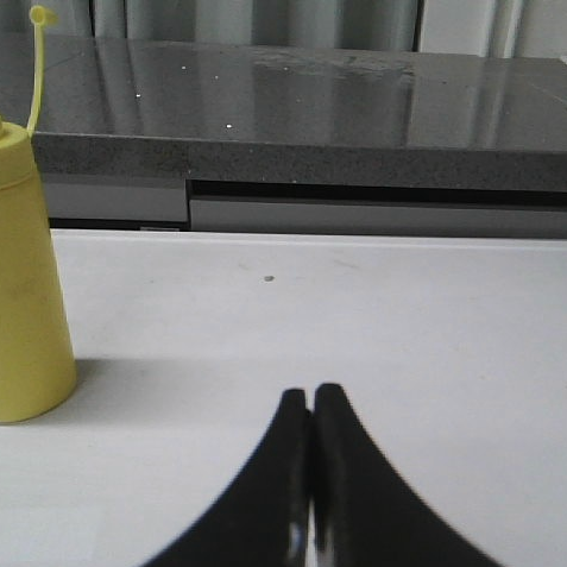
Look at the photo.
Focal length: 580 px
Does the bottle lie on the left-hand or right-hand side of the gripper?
Left.

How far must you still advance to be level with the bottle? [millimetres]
184 mm.

